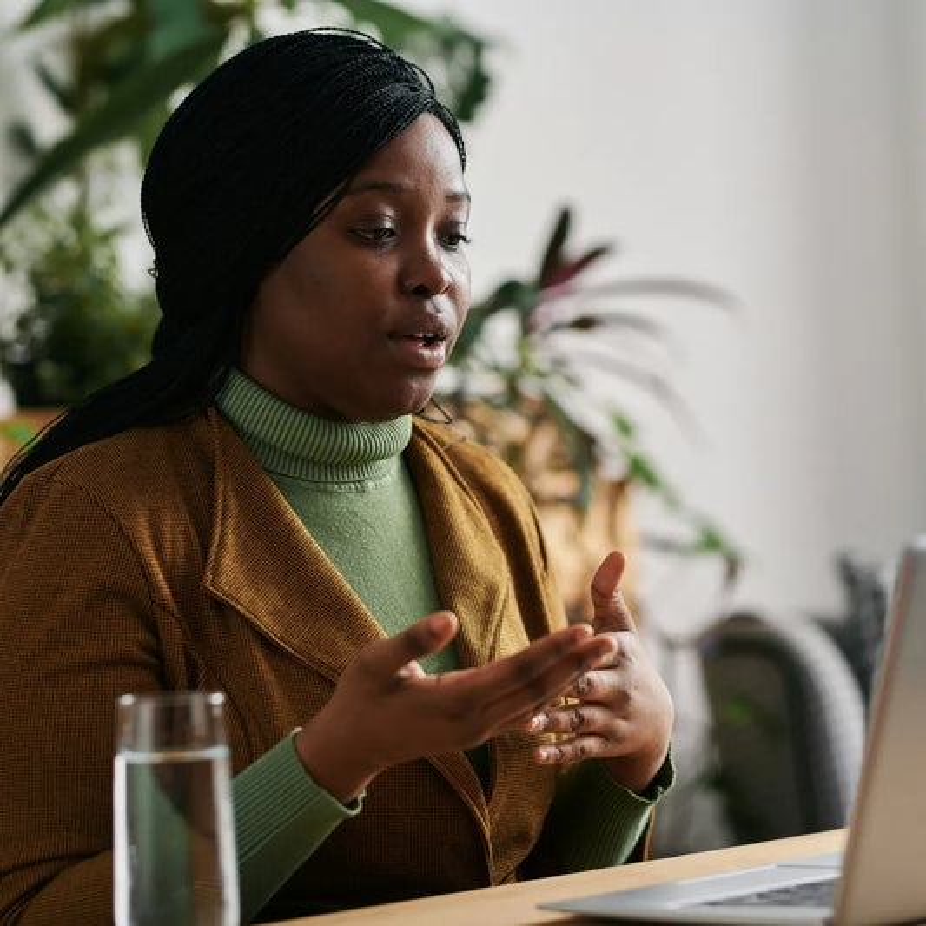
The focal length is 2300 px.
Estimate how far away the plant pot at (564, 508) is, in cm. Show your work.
Edges: (508, 406), (638, 621)
True size ≈ 28.2 cm
Size in pixels = sqrt((638 - 508)^2 + (621 - 406)^2) = 251 px
Distance from the camera = focal length * true size / size in pixels = 2300 * 28.2 / 251 = 258.4 cm
